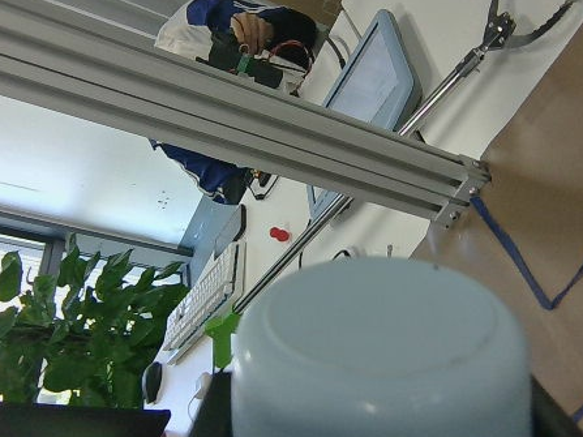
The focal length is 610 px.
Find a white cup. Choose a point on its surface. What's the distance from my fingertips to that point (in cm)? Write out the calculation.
Where the fingertips would meet: at (370, 398), depth ≈ 16.0 cm
White cup: at (382, 368), depth ≈ 10.1 cm
Ahead = object depth - fingertip depth = 10.1 - 16.0 = -5.9 cm
Right of the fingertips ≈ -0.2 cm
Down from the fingertips ≈ -2.6 cm
Total distance = √(ahead² + right² + down²) = √((-5.9)² + (-0.2)² + (-2.6)²) = 6.5 cm
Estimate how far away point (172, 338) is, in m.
1.472
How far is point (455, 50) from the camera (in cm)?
79.4
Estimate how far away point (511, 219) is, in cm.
52.1
